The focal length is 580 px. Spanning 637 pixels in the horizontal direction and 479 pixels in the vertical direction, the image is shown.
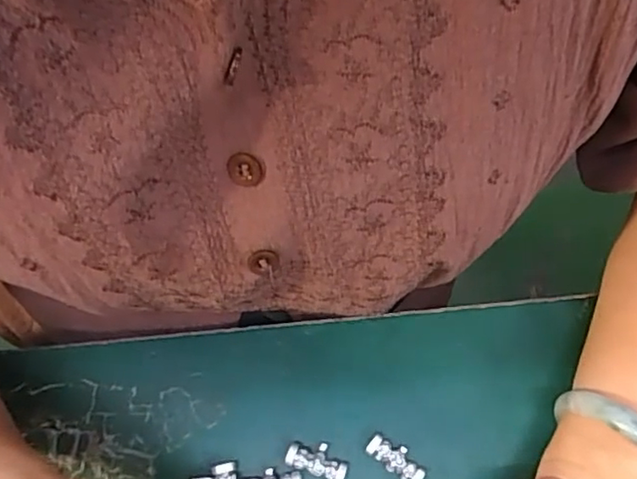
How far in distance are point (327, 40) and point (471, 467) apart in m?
0.207

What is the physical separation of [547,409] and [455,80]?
0.582 ft

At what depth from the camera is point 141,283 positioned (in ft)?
0.796

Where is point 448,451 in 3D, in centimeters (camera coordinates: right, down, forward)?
(6.3, 10.3, 27.9)

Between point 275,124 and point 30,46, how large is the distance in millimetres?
78

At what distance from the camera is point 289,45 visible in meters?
0.191

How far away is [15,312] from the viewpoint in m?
0.408

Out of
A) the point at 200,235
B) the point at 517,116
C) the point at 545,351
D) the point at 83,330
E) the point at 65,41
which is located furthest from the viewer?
the point at 83,330

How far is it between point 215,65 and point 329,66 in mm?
37

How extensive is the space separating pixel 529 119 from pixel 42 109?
166 millimetres

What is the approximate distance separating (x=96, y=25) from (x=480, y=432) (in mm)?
238

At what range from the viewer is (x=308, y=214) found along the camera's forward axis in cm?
21.9

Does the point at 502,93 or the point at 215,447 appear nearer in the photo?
the point at 502,93

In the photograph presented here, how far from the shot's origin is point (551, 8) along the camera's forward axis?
0.179 m

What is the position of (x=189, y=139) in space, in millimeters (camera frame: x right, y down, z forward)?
(-44, -35, 206)

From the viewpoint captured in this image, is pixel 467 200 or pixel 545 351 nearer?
pixel 467 200

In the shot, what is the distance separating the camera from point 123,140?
19.7 centimetres

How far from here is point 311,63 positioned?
0.194 metres

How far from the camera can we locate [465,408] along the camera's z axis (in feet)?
0.938

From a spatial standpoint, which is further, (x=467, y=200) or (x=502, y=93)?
(x=467, y=200)

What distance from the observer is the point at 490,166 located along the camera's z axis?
0.706 ft

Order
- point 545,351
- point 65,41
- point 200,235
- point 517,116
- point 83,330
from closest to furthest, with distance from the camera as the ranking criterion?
point 65,41 → point 517,116 → point 200,235 → point 545,351 → point 83,330

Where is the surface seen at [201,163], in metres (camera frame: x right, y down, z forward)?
(-0.042, -0.028, 0.216)
